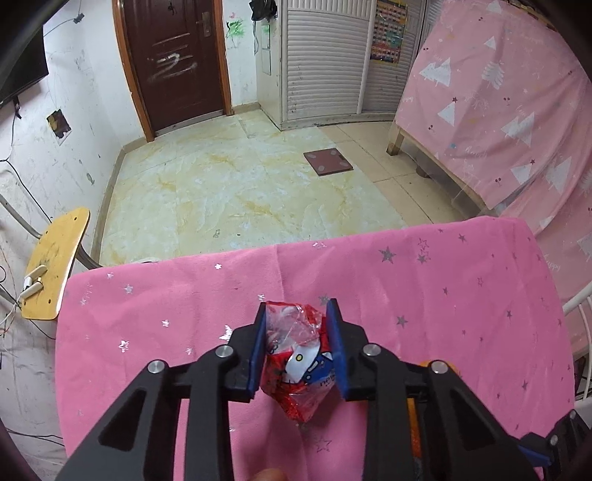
Prompt: Camera-to-crumpled red wrapper at [298, 355] range (millimetres)? Digits only.
Response: 96

Prompt: How far from the camera would you say the spot at pixel [267, 353] is (millimetres)? Digits only.
Response: 97

Prompt: Depth to the spot at pixel [174, 174], please. Give it in millimetres. Digits only.
Response: 1373

Prompt: Report the point-to-point distance between the crumpled red wrapper at [298, 355] and the spot at pixel [406, 199]. Give it in millimetres. Digits only.
Response: 1409

Prompt: Estimate the true distance between the spot at pixel [267, 353] and the spot at pixel [149, 397]. Give it in millimetres. Digits only.
Response: 58

